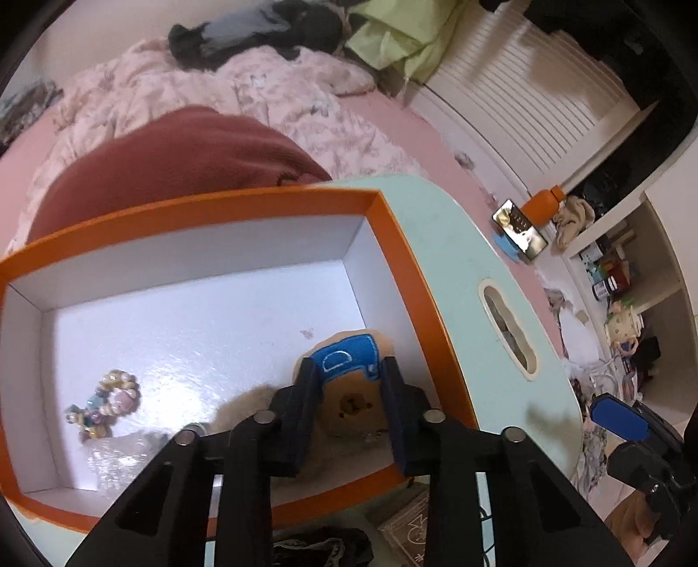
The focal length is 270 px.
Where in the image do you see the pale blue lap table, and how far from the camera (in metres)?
[458, 270], 0.222 metres

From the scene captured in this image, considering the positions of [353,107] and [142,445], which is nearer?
[142,445]

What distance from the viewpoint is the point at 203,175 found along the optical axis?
0.166 meters

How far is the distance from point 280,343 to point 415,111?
964 mm

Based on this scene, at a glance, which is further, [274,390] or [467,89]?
[467,89]

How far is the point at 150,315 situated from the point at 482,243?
29.3 centimetres

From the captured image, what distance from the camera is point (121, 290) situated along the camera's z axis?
0.393 ft

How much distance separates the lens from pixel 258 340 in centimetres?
14.6

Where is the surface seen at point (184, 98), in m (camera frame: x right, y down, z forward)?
(-0.279, -0.338, 0.298)

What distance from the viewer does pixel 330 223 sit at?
14.7cm

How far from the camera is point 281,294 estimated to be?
16.2 centimetres

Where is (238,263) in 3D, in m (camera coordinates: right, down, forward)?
(-0.066, -0.020, 0.150)

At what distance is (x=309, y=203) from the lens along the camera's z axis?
129 mm

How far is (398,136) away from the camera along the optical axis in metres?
0.626

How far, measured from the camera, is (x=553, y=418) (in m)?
0.188

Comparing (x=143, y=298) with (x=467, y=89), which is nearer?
(x=143, y=298)

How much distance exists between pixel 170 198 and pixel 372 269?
152 mm

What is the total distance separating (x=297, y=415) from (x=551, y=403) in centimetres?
25.4
